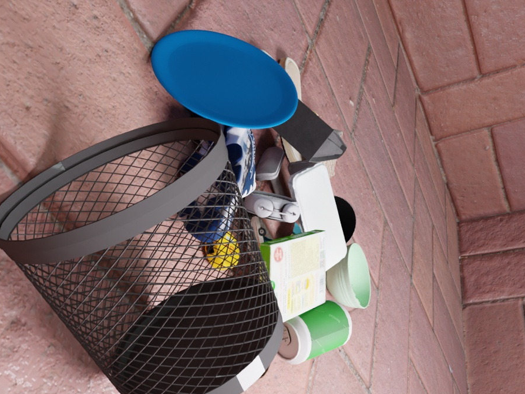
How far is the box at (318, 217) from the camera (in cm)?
106.4
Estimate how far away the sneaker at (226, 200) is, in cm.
82.6
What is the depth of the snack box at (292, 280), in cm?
89.7
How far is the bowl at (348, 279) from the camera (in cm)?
123.6
